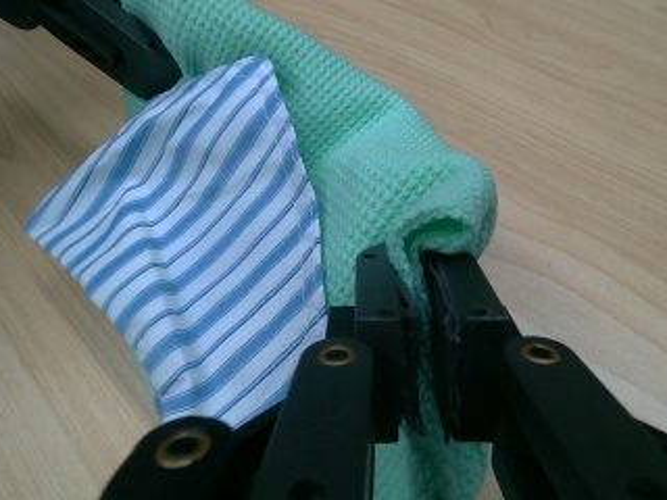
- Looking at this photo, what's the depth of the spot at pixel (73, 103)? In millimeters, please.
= 253
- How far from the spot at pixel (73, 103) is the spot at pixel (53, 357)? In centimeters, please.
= 14.6
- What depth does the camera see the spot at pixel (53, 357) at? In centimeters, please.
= 17.3
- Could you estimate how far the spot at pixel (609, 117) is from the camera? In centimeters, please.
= 19.5
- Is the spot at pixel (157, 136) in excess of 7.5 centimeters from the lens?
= Yes
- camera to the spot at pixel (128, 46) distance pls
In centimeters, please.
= 14.5
